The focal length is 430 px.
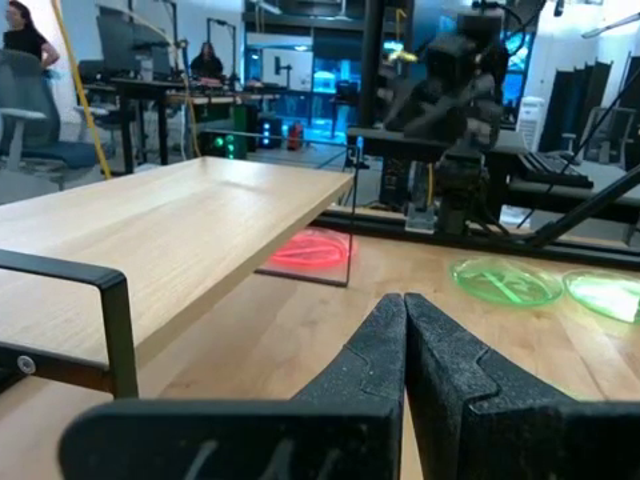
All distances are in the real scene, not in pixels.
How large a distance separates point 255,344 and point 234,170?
198 mm

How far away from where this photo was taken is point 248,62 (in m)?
4.67

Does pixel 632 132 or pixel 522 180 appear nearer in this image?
pixel 522 180

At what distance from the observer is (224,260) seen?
255 millimetres

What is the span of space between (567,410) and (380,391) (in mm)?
30

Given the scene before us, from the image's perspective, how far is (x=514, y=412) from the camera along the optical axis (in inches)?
1.71

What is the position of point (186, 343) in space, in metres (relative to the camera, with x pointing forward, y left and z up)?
(0.436, 0.129, -0.101)

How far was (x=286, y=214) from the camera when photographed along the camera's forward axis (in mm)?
349

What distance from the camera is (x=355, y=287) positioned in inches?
22.30

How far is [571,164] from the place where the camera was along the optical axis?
1088 millimetres

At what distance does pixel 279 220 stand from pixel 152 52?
4191 mm

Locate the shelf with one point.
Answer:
(148, 251)

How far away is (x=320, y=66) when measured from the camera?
4487mm

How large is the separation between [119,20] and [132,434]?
4537 millimetres

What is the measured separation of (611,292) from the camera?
576 mm

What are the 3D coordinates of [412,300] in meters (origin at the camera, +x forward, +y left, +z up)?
(0.097, -0.021, -0.014)

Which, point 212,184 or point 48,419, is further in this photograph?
point 212,184

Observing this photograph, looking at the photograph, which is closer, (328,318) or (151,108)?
(328,318)
